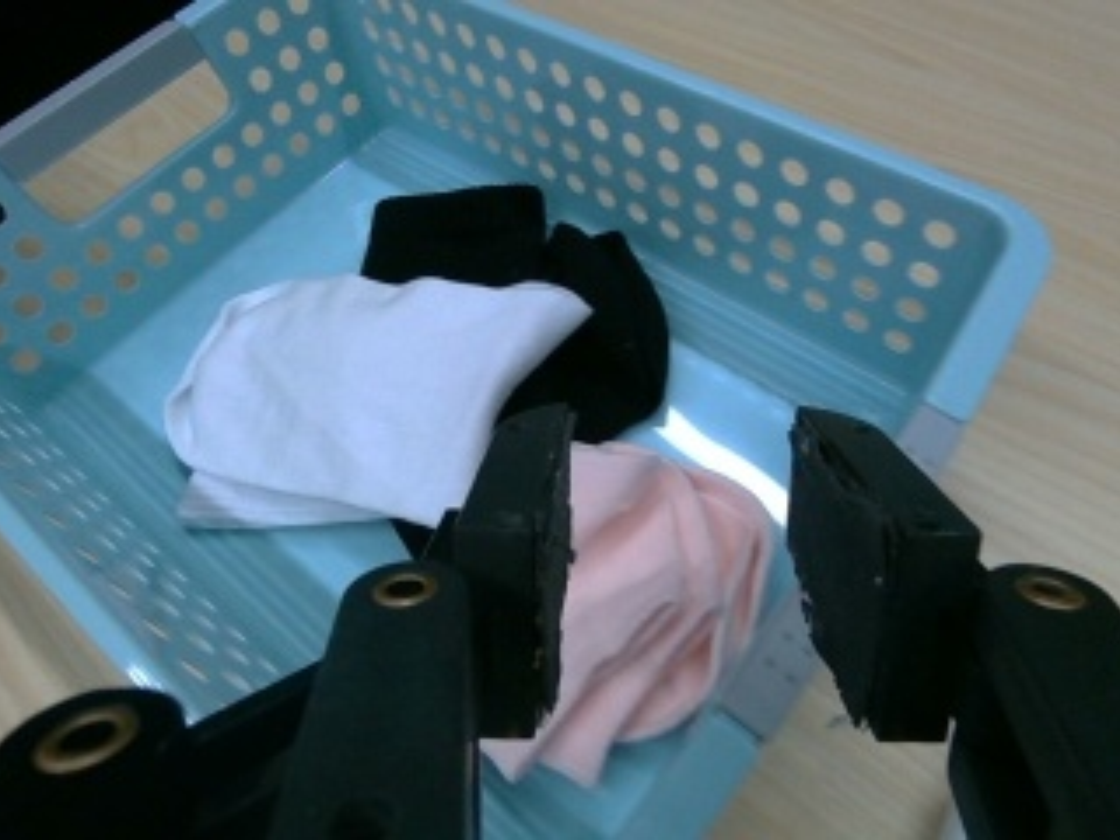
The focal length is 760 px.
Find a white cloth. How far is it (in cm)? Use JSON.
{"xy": [351, 376], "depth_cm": 24.0}
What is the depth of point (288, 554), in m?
0.250
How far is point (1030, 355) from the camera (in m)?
0.263
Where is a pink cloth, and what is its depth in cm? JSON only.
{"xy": [670, 537], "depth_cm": 21.8}
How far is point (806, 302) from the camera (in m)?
0.256
